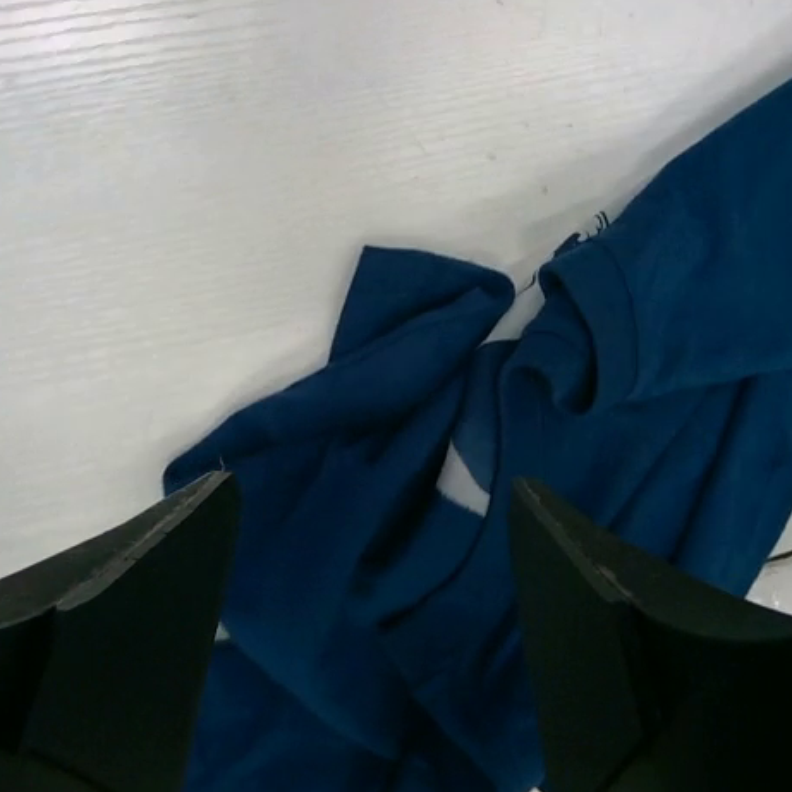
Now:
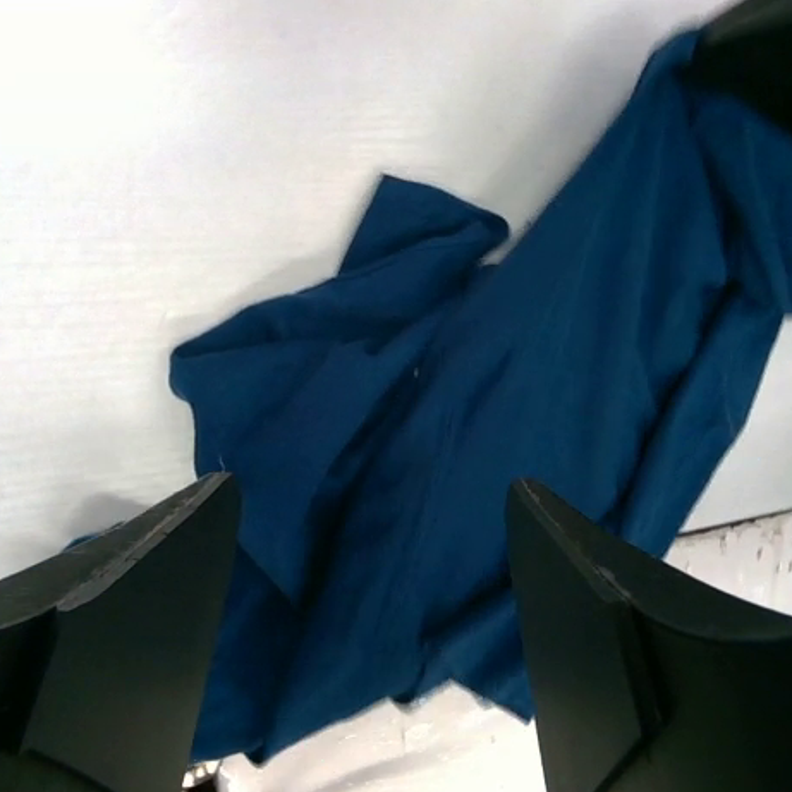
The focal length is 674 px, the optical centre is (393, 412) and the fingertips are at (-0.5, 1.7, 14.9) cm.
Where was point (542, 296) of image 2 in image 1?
[557, 360]
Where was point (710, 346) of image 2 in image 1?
[762, 383]
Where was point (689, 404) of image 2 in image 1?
[746, 445]
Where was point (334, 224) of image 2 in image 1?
[317, 311]
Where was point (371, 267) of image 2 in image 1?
[362, 352]
